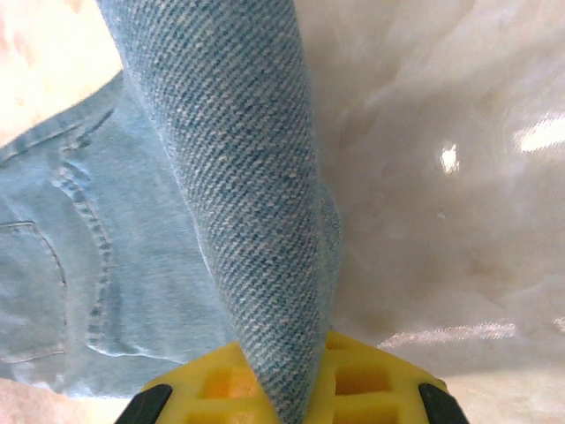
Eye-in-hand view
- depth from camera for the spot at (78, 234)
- Roughly 32.1 cm from the viewpoint.
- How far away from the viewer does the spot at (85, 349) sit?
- Roughly 33.7 cm from the viewpoint.
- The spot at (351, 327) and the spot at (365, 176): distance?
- I get 9.5 cm.
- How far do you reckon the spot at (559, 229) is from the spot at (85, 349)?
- Straight line: 38.8 cm.
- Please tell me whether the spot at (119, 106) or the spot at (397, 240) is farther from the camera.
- I'd go with the spot at (119, 106).
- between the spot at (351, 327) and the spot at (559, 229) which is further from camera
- Looks like the spot at (351, 327).
